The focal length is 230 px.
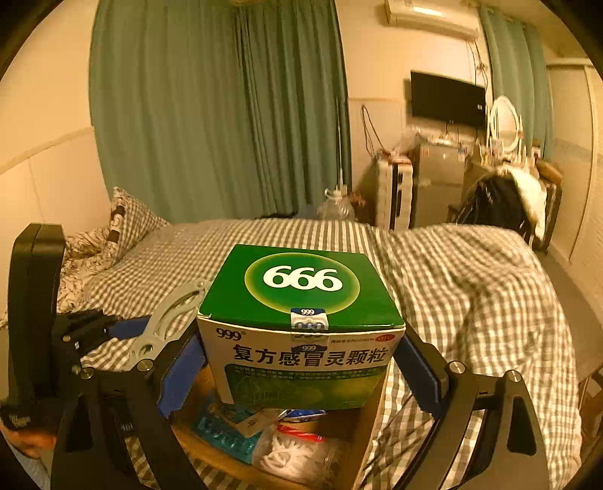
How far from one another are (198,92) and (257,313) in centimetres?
169.2

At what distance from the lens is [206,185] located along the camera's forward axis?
1.428 meters

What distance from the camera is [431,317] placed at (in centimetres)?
31.1

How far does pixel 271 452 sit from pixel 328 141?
2.213m

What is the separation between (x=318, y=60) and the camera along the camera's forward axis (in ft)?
5.110

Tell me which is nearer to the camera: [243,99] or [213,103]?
[213,103]

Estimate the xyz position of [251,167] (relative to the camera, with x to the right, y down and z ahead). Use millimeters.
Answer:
(-482, -825, 2094)

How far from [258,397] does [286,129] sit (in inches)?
88.39

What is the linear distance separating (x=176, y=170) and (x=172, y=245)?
2.507ft

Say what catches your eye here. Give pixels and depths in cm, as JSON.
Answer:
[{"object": "box", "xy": [301, 323], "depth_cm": 9.1}]

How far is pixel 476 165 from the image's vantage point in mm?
1415

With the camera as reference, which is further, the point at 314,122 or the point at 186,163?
the point at 314,122

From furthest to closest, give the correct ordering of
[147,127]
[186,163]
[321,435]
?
[186,163] > [147,127] > [321,435]

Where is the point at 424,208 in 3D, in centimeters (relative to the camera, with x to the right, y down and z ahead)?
(95.7, -35.0, 161.3)

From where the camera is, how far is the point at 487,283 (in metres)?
0.294

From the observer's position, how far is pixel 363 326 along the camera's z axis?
9.2 centimetres

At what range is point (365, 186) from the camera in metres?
2.047

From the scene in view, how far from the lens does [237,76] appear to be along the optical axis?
5.356 ft
